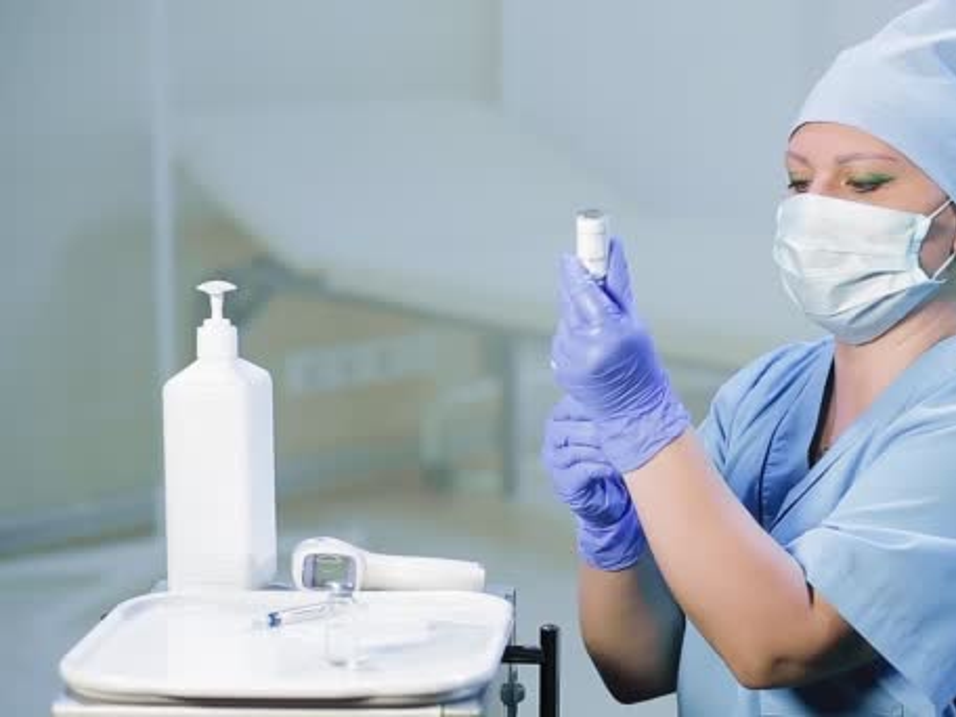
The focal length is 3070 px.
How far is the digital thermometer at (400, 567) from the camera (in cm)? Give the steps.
Opposite edges: (291, 562), (482, 566)
Actual size ≈ 15.4 cm
Size in the image = sqrt((482 - 291)^2 + (566 - 562)^2) = 191 px
Distance from the camera = focal length * actual size / size in the image = 3070 * 15.4 / 191 = 247.5 cm
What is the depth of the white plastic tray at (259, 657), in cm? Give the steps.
Opposite edges: (65, 654), (504, 654)
Actual size ≈ 32.9 cm
Size in the image = 504 - 65 = 439 px
Distance from the camera = focal length * actual size / size in the image = 3070 * 32.9 / 439 = 230.1 cm
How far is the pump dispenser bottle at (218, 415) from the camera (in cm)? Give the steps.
Opposite edges: (214, 280), (222, 588)
Actual size ≈ 24.6 cm
Size in the image = sqrt((222 - 214)^2 + (588 - 280)^2) = 308 px
Distance from the camera = focal length * actual size / size in the image = 3070 * 24.6 / 308 = 245.2 cm
